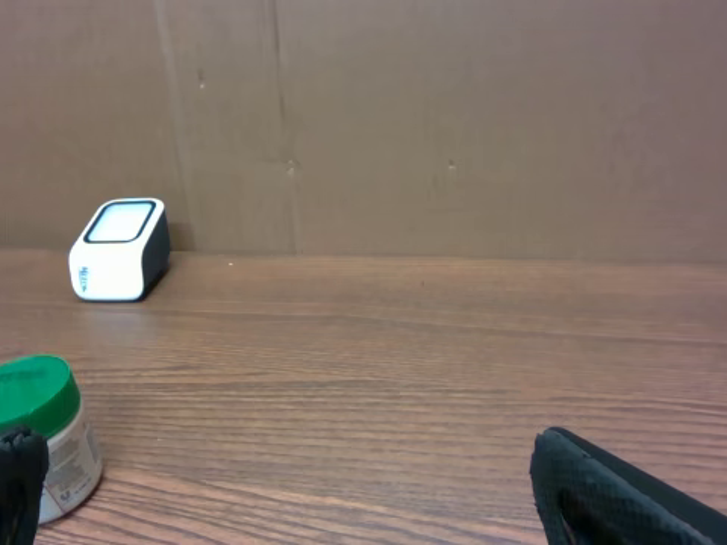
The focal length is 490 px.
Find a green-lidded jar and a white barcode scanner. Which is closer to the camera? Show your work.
Green-lidded jar: pixel (24, 394), depth ≈ 28.5 cm
White barcode scanner: pixel (118, 250), depth ≈ 55.1 cm
Depths: 28.5 < 55.1
Answer: green-lidded jar
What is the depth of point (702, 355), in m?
0.403
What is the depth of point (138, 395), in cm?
41.1
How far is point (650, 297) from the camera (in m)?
0.490
